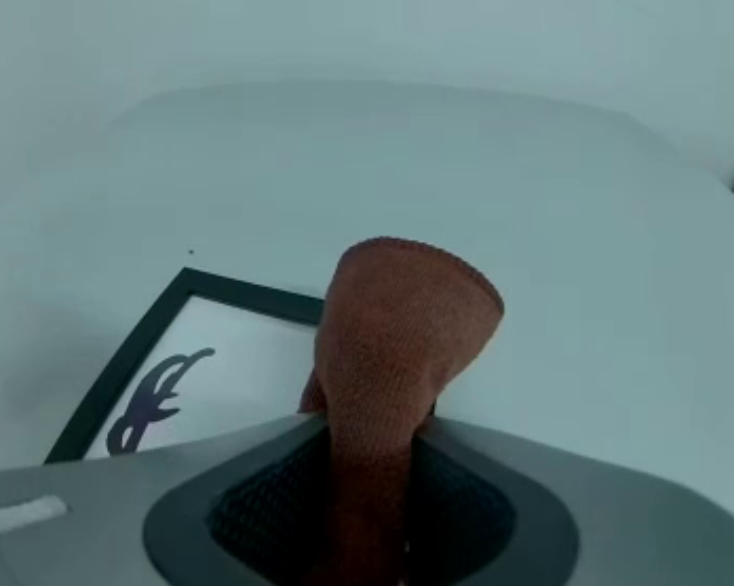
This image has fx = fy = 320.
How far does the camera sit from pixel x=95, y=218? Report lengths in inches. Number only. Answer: 10.3
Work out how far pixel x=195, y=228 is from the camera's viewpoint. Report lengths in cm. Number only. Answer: 24.6
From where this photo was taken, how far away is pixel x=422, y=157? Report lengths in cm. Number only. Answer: 32.9
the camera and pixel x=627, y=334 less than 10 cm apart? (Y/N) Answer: N.
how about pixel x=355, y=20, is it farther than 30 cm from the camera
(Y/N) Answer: Y.
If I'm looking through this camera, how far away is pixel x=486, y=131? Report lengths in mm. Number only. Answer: 383
